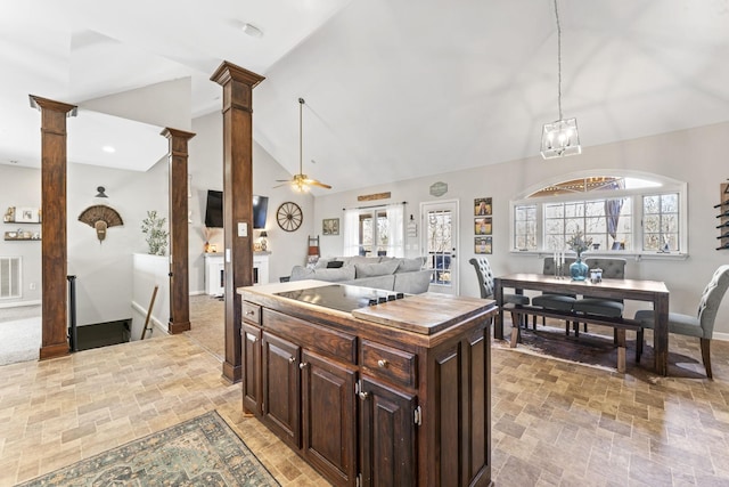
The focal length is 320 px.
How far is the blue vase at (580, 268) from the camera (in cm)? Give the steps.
Edges: (579, 255), (579, 280)
Real size ≈ 30.1 cm
Apparent size = 280 - 255 = 25 px
Depth = focal length · real size / apparent size = 320 · 30.1 / 25 = 385.3 cm
